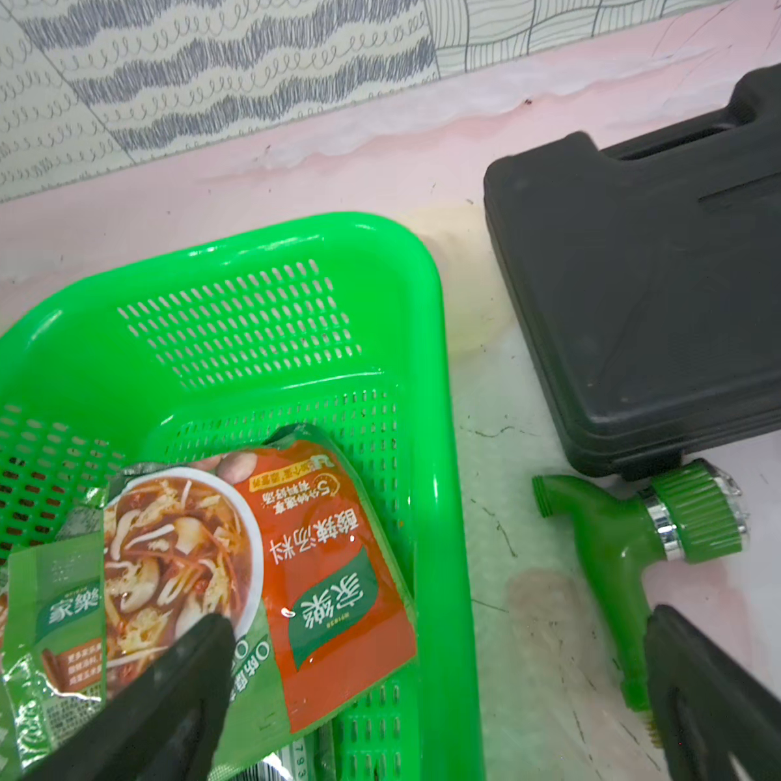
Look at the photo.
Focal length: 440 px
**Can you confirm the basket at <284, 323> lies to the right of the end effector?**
No.

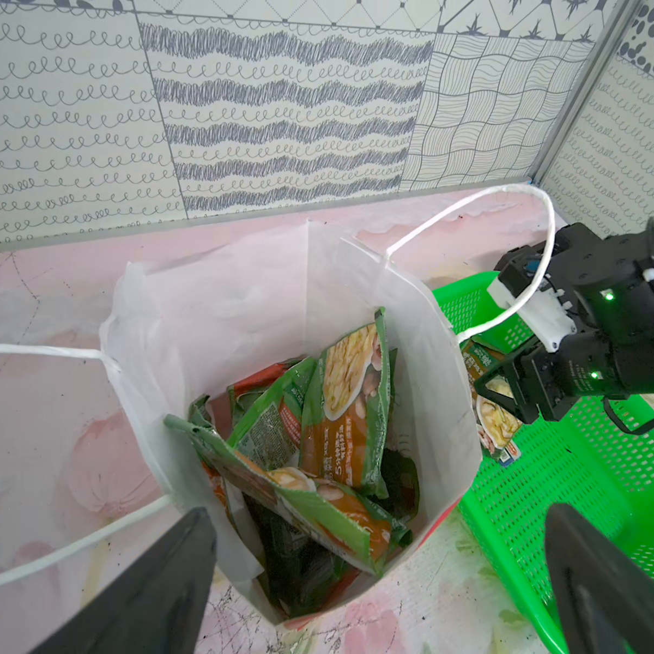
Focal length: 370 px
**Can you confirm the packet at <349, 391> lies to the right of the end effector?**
No.

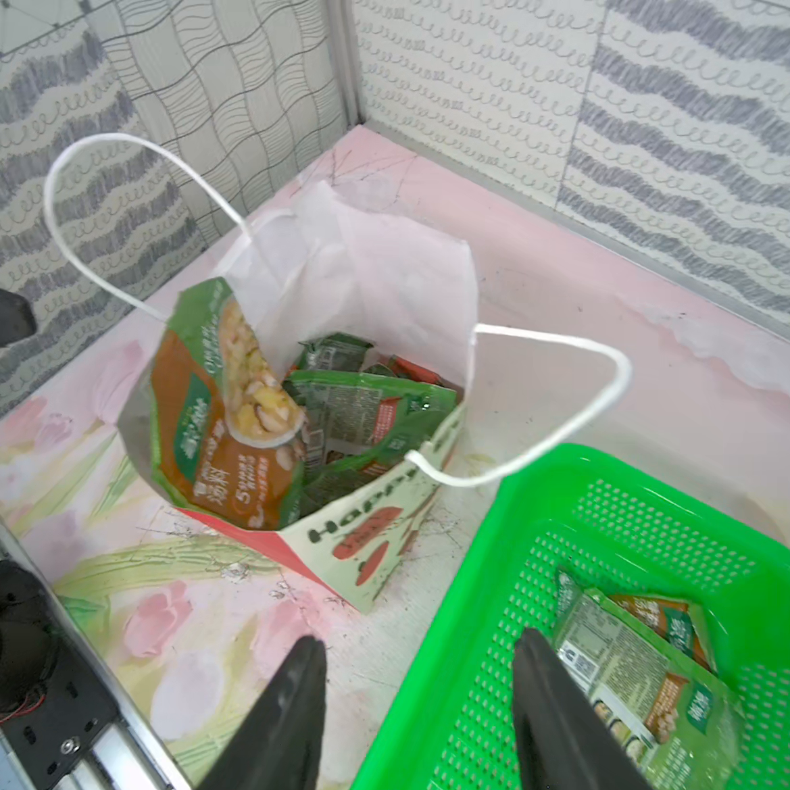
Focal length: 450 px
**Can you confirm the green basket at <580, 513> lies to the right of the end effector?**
Yes.

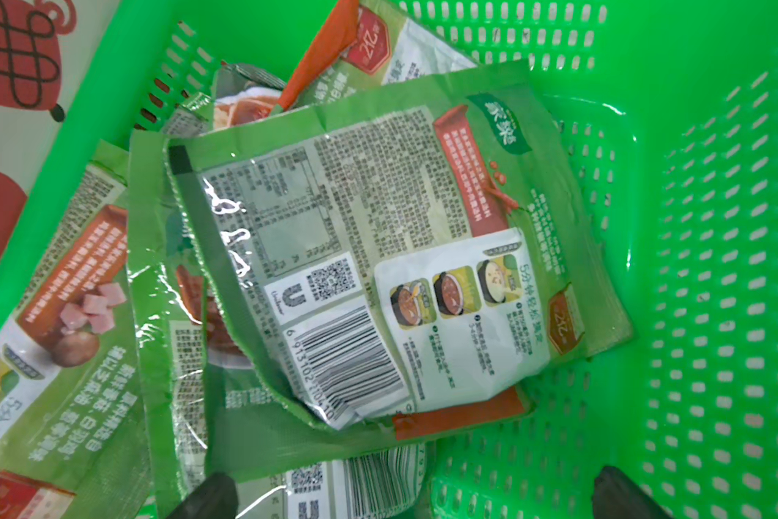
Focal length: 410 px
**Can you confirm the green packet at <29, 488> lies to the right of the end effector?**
No.

